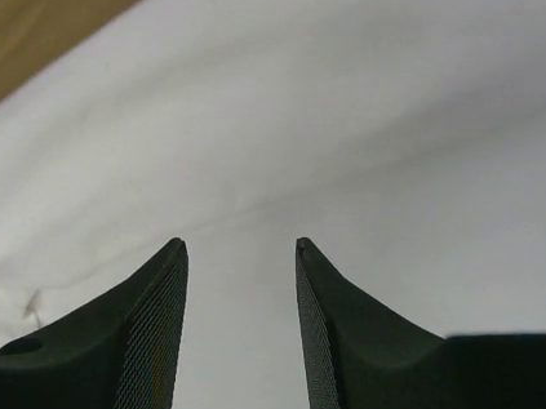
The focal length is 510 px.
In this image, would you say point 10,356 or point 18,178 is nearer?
point 10,356

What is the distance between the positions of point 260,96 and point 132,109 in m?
0.067

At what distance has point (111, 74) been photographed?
0.238m

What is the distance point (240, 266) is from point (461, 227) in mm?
103

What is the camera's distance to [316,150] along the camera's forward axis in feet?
0.708

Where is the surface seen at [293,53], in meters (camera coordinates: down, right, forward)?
(-0.062, 0.008, 0.205)

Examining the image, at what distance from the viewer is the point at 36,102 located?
0.258 m

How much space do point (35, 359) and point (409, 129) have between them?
16.6 cm

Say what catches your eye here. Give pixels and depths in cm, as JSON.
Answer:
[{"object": "white cloth", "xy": [385, 65], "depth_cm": 19.4}]

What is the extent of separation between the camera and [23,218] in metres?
0.287

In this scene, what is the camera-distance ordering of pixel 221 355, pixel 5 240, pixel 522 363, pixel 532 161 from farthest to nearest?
pixel 5 240 → pixel 221 355 → pixel 532 161 → pixel 522 363

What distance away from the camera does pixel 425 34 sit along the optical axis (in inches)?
7.32

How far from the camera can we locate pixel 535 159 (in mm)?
189

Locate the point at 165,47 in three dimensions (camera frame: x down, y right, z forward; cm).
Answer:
(-7.1, -4.8, 22.4)

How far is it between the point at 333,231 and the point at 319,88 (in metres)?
0.063

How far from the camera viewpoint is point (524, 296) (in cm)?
20.7

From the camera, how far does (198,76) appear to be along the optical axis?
0.223 m
